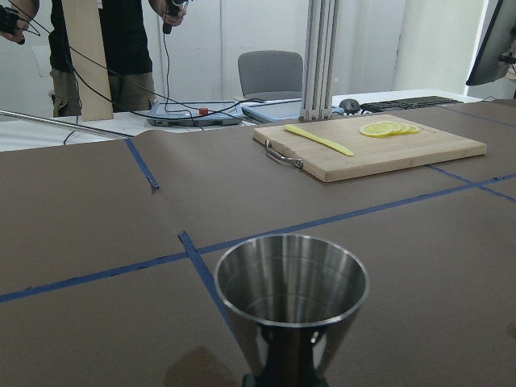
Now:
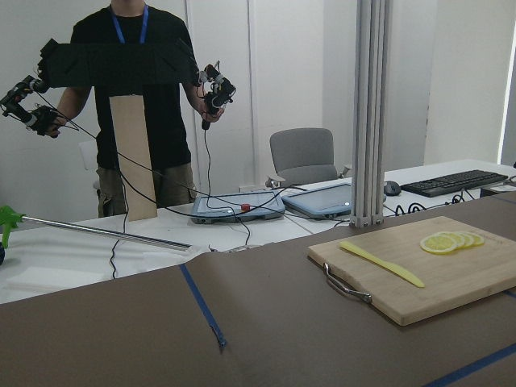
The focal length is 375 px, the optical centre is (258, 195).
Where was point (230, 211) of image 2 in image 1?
[187, 114]
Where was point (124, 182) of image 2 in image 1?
[77, 78]
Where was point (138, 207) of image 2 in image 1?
[92, 106]
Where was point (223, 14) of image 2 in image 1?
out of view
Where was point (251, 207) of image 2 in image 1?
[209, 112]
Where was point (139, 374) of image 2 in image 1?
[71, 206]
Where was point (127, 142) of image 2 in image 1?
[80, 33]
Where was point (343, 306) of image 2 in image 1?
[276, 170]
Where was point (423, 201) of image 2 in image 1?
hidden
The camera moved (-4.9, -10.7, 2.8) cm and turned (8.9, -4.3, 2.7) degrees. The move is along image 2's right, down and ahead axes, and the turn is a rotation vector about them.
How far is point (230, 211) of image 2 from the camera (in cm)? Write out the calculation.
In image 1: (187, 114)
Lens distortion: small
Without the rotation = (187, 114) rotated by (-8.9, 4.3, -2.7) degrees = (215, 177)
Parallax in y = 177 - 211 = -34 px
Pixels from centre = 177 - 195 = -18 px
Depth = (focal length * move down - pixels from centre * move ahead) / parallax = (375 * (-10.7) - (-18) * 2.8) / (-34) = (-4012.5 - (-50.4)) / (-34) = -3962.1 / (-34) = 116.5 cm
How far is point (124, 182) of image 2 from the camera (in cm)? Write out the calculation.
In image 1: (77, 78)
Lens distortion: small
Without the rotation = (77, 78) rotated by (-8.9, 4.3, -2.7) degrees = (112, 149)
Parallax in y = 149 - 182 = -33 px
Pixels from centre = 149 - 195 = -46 px
Depth = (focal length * move down - pixels from centre * move ahead) / parallax = (375 * (-10.7) - (-46) * 2.8) / (-33) = (-4012.5 - (-128.8)) / (-33) = -3883.7 / (-33) = 117.7 cm
